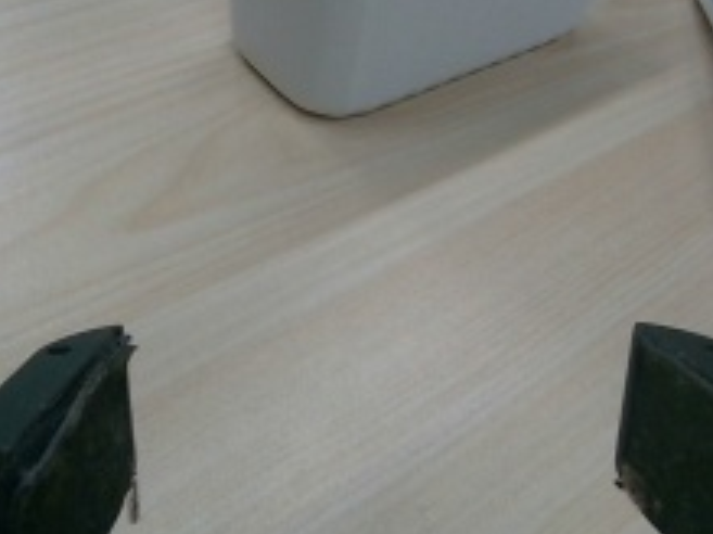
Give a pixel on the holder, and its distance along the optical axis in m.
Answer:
(398, 8), 0.221 m

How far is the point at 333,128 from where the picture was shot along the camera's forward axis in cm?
24.5

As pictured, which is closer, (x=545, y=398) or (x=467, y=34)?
(x=545, y=398)

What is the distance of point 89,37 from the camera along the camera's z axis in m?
0.260

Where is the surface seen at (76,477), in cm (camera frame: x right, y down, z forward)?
(-3.1, 2.3, 7.6)

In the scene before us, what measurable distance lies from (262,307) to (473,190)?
85mm

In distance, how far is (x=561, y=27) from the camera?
291mm

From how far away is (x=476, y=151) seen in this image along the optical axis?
247 millimetres

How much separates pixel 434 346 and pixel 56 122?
0.142 metres

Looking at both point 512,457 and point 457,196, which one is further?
point 457,196

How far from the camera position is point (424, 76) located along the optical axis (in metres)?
0.253

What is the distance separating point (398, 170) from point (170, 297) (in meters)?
0.089

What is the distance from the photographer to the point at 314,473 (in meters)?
0.161

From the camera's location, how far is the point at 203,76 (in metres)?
0.254

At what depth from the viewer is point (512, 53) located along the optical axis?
280 mm

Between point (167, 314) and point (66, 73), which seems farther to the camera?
point (66, 73)

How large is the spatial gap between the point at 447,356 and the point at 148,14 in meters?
0.182

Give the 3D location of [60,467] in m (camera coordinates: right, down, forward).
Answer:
(-0.031, 0.021, 0.071)
